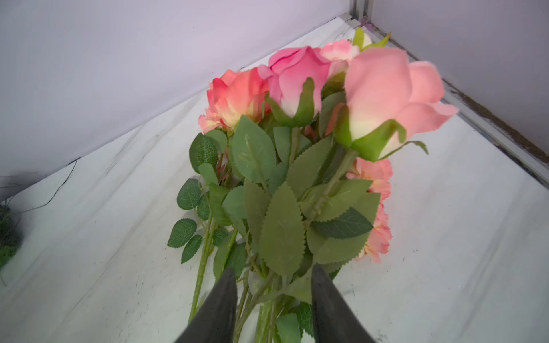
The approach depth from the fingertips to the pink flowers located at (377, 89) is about 6.7 centimetres.
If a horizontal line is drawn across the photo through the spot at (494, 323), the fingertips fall above it.
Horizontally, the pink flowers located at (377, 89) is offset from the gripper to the right.
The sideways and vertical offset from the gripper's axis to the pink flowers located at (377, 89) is 6.6 centimetres right and 7.6 centimetres up.
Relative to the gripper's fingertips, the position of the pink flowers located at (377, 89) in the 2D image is higher.
